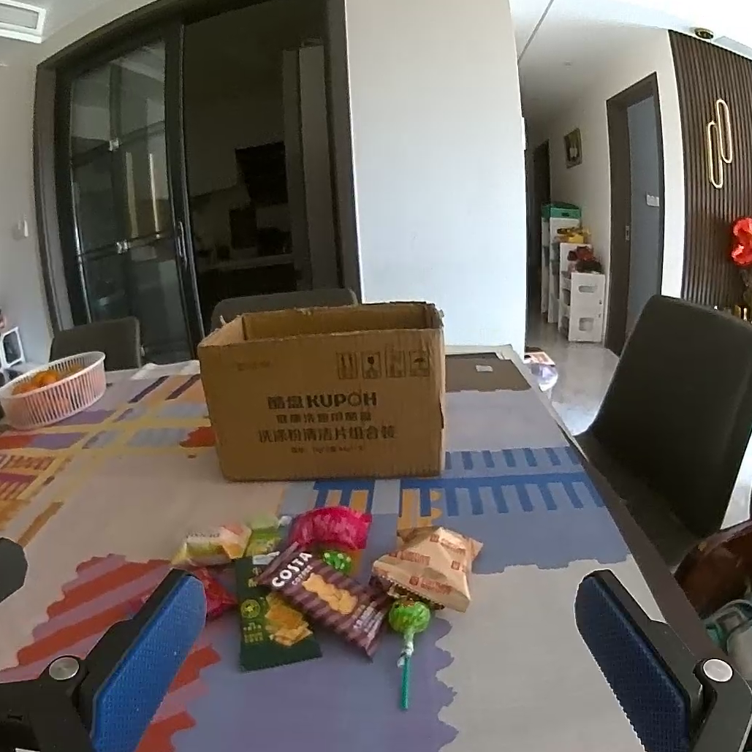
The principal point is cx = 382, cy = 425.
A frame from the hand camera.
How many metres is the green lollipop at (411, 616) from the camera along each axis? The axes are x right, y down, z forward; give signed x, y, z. (0.012, 0.112, 0.267)
